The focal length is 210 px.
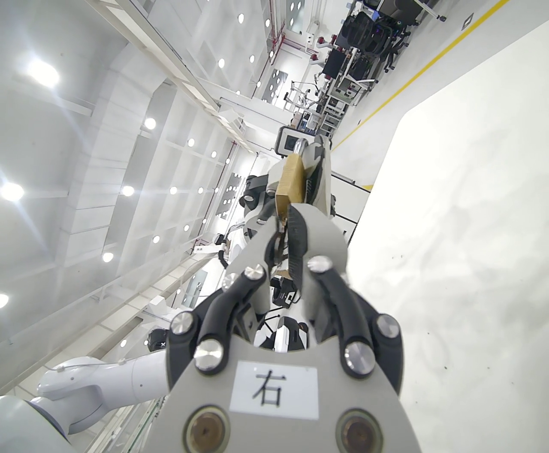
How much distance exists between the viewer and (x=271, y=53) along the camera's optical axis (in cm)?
567.1

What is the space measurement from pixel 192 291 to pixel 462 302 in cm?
670.0

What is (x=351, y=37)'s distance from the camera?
11.171 ft

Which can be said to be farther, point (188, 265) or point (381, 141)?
point (188, 265)

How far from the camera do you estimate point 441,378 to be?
20.3 cm

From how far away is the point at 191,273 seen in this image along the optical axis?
5.851m

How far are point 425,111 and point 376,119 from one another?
328.1 centimetres

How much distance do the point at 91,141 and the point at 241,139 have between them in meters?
3.859

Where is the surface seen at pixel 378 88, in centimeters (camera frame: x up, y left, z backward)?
(246.4, -184.1, -376.8)

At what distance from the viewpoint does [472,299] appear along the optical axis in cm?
20.5

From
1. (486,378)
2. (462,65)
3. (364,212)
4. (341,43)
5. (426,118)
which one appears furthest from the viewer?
(341,43)

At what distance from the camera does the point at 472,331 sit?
0.193 metres

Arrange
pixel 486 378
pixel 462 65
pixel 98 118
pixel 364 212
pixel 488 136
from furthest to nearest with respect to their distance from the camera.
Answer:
1. pixel 98 118
2. pixel 462 65
3. pixel 364 212
4. pixel 488 136
5. pixel 486 378

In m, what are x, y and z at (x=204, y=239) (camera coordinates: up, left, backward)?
(-0.639, 2.330, -6.309)

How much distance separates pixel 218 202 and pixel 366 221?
611.9cm

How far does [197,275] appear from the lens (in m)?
6.029

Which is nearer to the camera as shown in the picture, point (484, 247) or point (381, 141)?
point (484, 247)

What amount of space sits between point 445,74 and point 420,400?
2450 millimetres

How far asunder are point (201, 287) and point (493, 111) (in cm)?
668.3

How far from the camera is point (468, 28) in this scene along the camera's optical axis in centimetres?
154.5

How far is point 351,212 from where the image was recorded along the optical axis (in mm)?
2332

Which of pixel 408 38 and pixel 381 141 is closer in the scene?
pixel 381 141

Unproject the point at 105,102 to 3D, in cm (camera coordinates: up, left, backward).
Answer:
(146.1, 219.8, -235.9)
